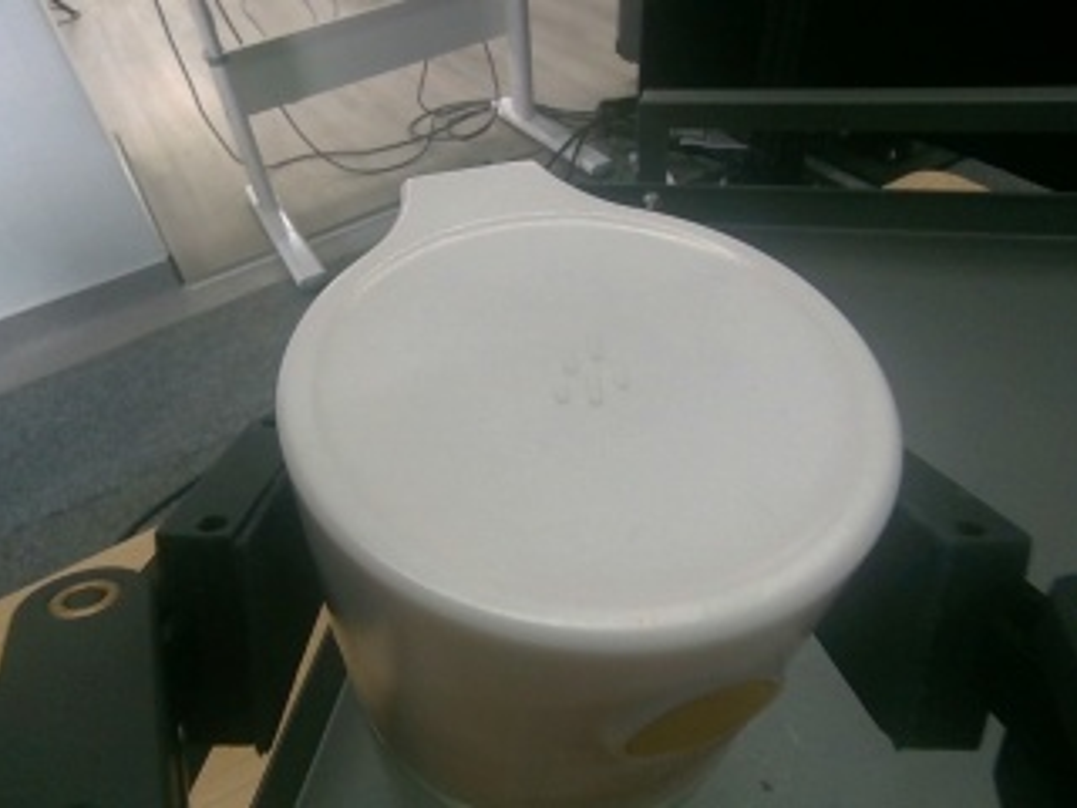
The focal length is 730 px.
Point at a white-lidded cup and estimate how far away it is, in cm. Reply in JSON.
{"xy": [587, 456], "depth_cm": 7.4}
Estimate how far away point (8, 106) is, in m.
1.385
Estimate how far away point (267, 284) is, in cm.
174.1
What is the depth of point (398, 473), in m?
0.072
